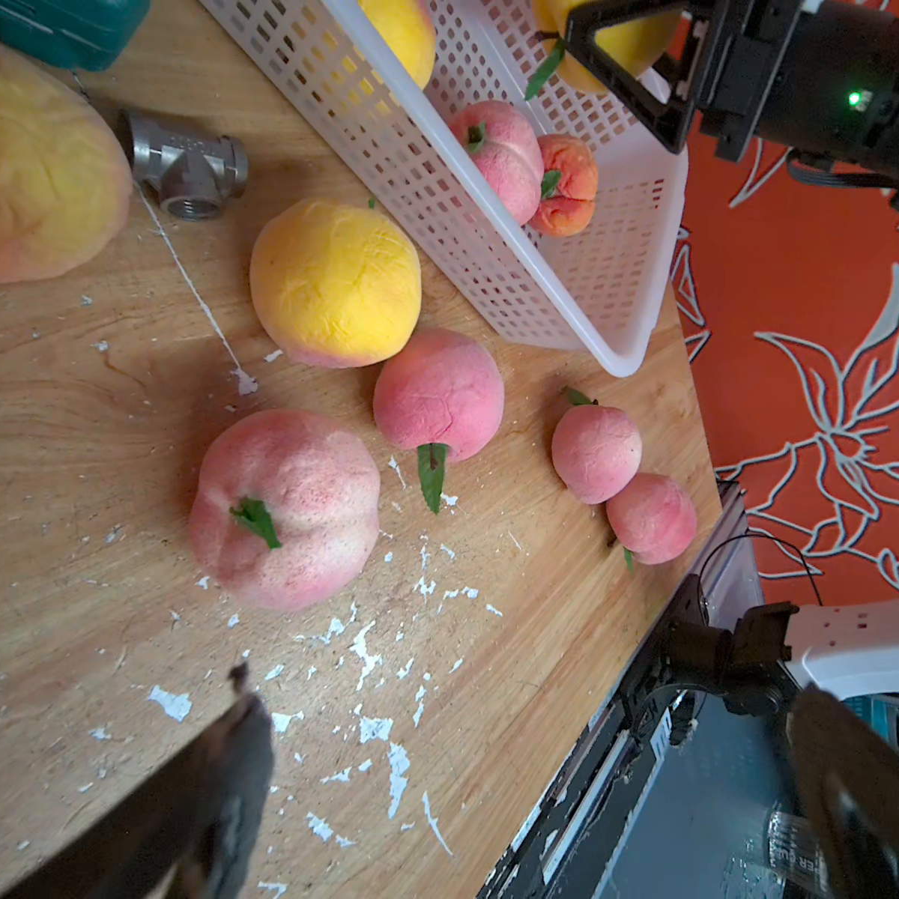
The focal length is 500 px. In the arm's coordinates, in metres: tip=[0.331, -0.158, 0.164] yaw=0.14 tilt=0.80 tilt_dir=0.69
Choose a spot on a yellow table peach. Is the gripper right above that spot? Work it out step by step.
Yellow table peach: at (333, 284)
Going straight down, the gripper lands at: (295, 557)
Error right in the image ≈ 0.023 m
Error up in the image ≈ 0.099 m
Image right, in the arm's axes = (cos(yaw), sin(yaw)) = (cos(0.14), sin(0.14)) = (0.990, 0.140)
Image up, in the arm's axes = (-sin(yaw), cos(yaw)) = (-0.140, 0.990)
Move = error right × image right + error up × image up = 0.023 × (0.990, 0.140) + 0.099 × (-0.140, 0.990) = (0.009, 0.101) m
New position = tip + move = (0.331, -0.158) + (0.009, 0.101) = (0.340, -0.057) m
Distance to move = √(0.009² + 0.101²) = 0.101 m
Lined up (within 0.02 m)? 0.101 ≥ 0.02, so no
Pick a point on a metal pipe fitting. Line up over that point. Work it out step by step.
Metal pipe fitting: at (186, 168)
Going straight down, the gripper lands at: (295, 557)
Error right in the image ≈ -0.022 m
Error up in the image ≈ 0.138 m
Image right, in the arm's axes = (cos(yaw), sin(yaw)) = (cos(0.14), sin(0.14)) = (0.990, 0.140)
Image up, in the arm's axes = (-sin(yaw), cos(yaw)) = (-0.140, 0.990)
Move = error right × image right + error up × image up = -0.022 × (0.990, 0.140) + 0.138 × (-0.140, 0.990) = (-0.041, 0.134) m
New position = tip + move = (0.331, -0.158) + (-0.041, 0.134) = (0.290, -0.024) m
Distance to move = √((-0.041)² + 0.134²) = 0.140 m
Already lined up (within 0.02 m)? 0.140 ≥ 0.02, so no
